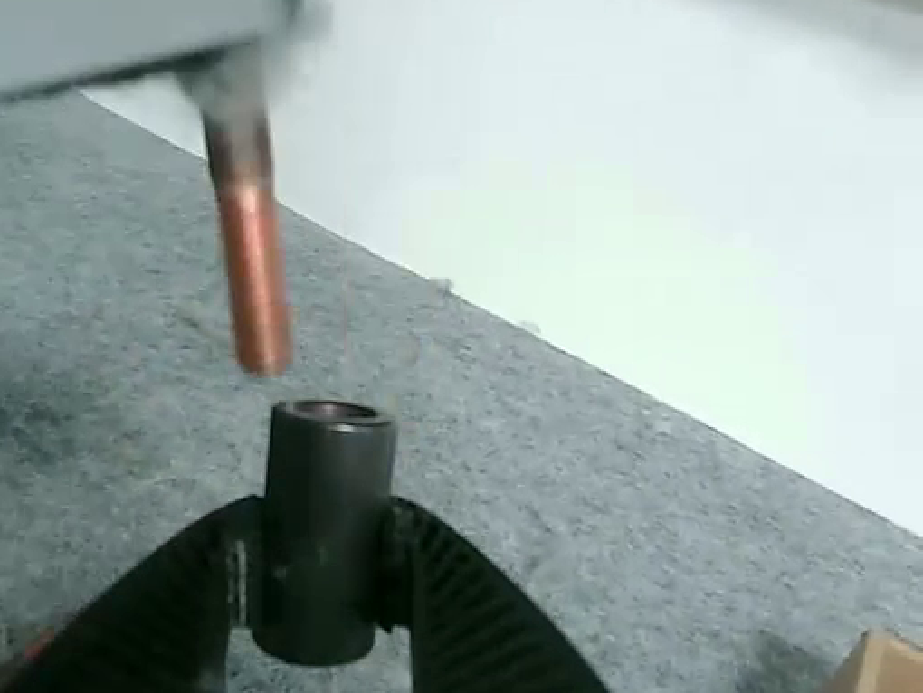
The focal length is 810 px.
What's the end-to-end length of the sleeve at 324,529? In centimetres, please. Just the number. 3.9
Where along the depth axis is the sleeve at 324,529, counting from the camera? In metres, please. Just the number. 0.118
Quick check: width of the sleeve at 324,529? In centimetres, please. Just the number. 1.8
